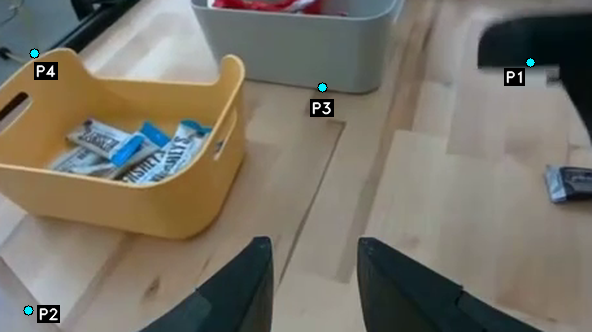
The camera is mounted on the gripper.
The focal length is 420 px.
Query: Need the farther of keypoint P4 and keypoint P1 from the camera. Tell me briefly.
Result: Farther: keypoint P4
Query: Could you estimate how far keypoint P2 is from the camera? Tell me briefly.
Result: The camera is 27.8cm from keypoint P2.
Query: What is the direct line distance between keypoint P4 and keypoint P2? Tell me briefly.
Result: 243.3cm or so.
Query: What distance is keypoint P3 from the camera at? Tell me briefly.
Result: That's 41.5cm.
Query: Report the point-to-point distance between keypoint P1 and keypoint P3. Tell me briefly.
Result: 22.8cm or so.
